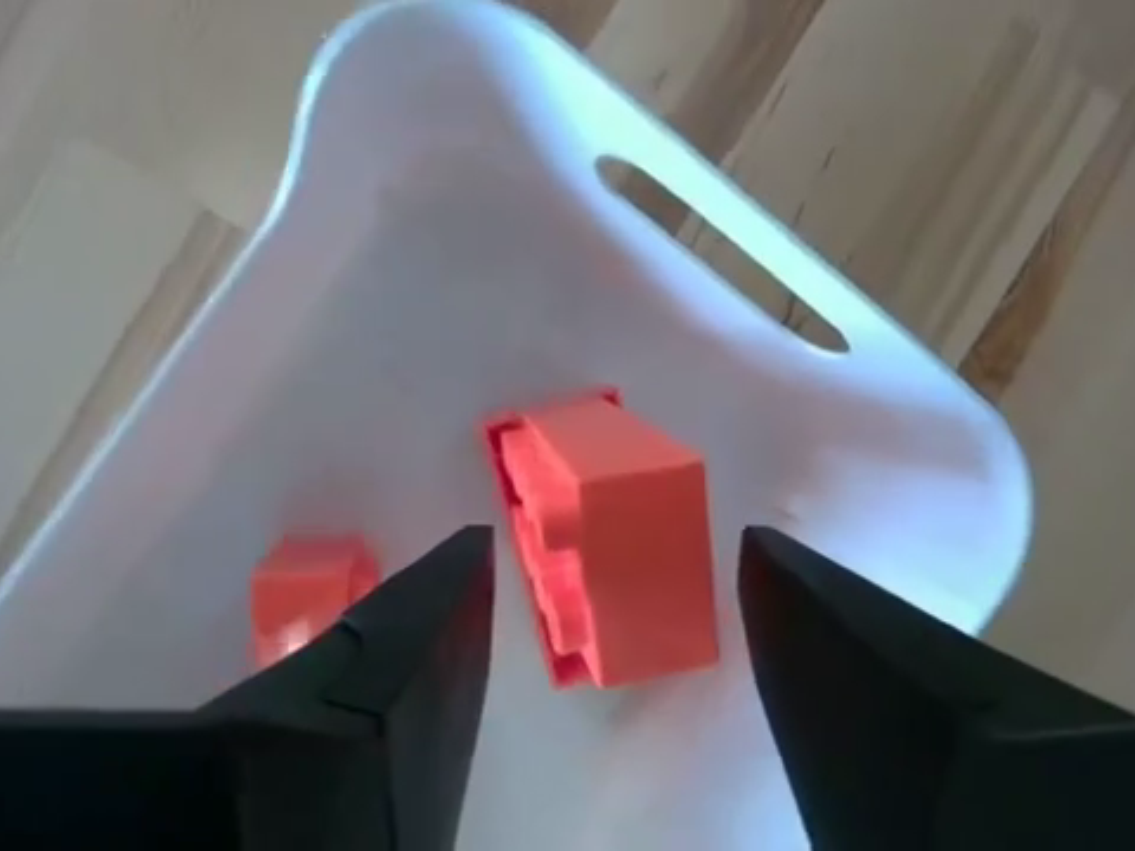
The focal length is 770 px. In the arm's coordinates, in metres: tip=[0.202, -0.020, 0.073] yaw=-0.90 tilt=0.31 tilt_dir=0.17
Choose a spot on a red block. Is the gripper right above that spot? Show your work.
Red block: at (608, 566)
Where the gripper would land: (628, 565)
Offset right in the image ~ -0.003 m
Offset up in the image ~ 0.000 m
Image right, in the arm's axes = (cos(yaw), sin(yaw)) = (cos(-0.90), sin(-0.90)) = (0.622, -0.783)
Image up, in the arm's axes = (-sin(yaw), cos(yaw)) = (0.783, 0.622)
Move = offset right * image right + offset up * image up = -0.003 * (0.622, -0.783) + 0.000 * (0.783, 0.622) = (-0.002, 0.002) m
New position = tip + move = (0.202, -0.020) + (-0.002, 0.002) = (0.200, -0.018) m
Length of the move = sqrt((-0.002)**2 + 0.002**2) = 0.003 m
Lined up (within 0.02 m)? 0.003 < 0.02, so yes
